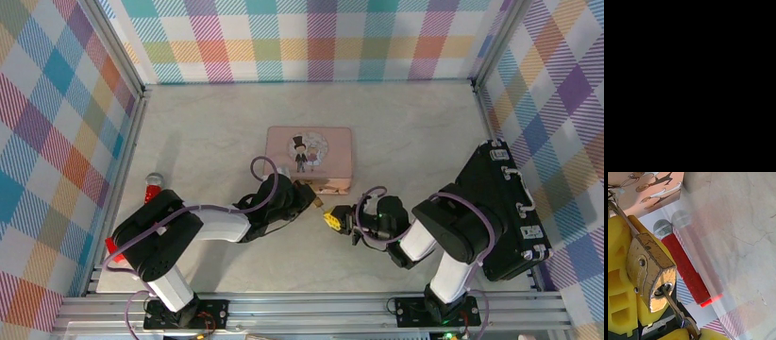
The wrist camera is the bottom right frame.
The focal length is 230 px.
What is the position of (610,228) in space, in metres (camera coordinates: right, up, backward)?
(-0.041, 0.014, -0.115)

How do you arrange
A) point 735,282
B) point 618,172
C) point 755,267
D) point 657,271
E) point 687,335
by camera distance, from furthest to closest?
point 735,282, point 755,267, point 618,172, point 657,271, point 687,335

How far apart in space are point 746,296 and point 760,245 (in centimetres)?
10.2

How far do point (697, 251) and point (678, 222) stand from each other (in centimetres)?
8.1

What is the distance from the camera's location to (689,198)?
0.234 m

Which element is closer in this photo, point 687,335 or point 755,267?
point 687,335

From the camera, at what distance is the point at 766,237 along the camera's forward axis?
11.2 cm

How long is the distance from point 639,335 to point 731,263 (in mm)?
103

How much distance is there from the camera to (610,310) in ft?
0.385

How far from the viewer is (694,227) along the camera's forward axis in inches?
11.46

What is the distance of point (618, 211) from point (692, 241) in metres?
0.248

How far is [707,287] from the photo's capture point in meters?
0.533

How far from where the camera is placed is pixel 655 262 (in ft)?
0.347

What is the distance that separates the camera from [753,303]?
0.201m

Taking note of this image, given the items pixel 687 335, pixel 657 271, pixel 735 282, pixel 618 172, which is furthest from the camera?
pixel 735 282

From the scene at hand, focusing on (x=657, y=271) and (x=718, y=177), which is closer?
(x=657, y=271)

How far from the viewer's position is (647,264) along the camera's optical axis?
0.108 m

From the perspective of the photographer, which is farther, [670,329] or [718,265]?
[718,265]

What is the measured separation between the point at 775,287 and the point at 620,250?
0.294ft

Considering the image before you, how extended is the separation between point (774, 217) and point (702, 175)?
78 mm

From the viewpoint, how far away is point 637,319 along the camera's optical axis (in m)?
0.130

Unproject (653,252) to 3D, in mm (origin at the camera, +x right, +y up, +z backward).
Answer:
(-18, 2, -107)

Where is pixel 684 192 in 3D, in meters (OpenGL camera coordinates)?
(-0.008, 0.067, -0.239)
